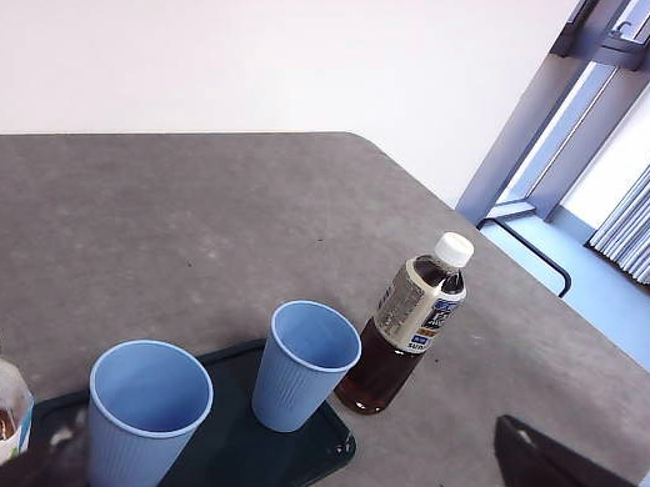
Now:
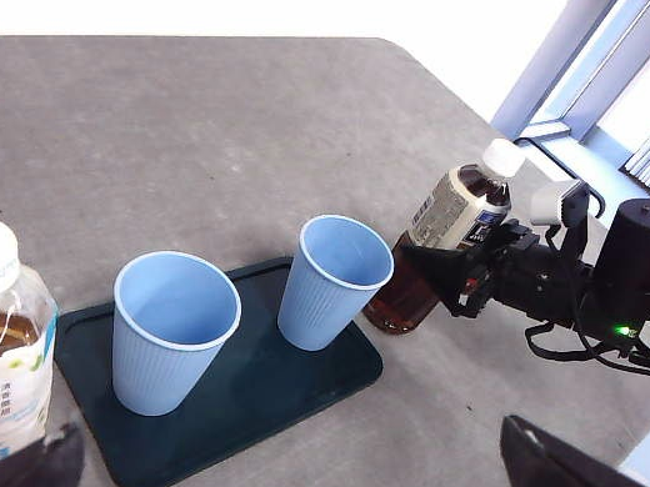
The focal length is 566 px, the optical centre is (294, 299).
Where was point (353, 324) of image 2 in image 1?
[325, 404]
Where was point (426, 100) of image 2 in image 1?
[393, 188]
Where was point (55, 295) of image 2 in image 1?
[32, 385]
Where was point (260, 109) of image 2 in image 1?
[236, 199]
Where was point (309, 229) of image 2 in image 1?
[280, 314]
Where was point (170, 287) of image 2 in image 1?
[145, 374]
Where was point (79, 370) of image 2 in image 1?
hidden
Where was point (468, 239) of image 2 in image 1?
[426, 324]
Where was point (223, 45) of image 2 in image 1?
[201, 141]
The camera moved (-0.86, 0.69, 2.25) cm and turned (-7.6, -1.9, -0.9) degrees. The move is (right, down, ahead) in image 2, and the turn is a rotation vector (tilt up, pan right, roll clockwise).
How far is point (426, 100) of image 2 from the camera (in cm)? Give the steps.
Same point in image 1: (393, 188)
Lens distortion: small
With the camera's turn undone = (393, 188) rotated by (7.6, 1.9, 0.9) degrees = (419, 108)
Disparity in y = 108 - 100 = 8 px, too small to triangulate
Estimated depth ≈ 100.2 cm
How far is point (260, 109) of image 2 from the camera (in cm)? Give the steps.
Same point in image 1: (236, 199)
Lens distortion: small
With the camera's turn undone = (236, 199) rotated by (7.6, 1.9, 0.9) degrees = (256, 119)
Disparity in y = 119 - 109 = 10 px
Pixels from centre = 119 - 299 = -180 px
Depth = (focal length · move down - pixels from centre · move ahead) / disparity = (566 · 0.69 - (-180) · 2.25) / 10 = (390.54 - (-405)) / 10 = 795.54 / 10 = 79.6 cm
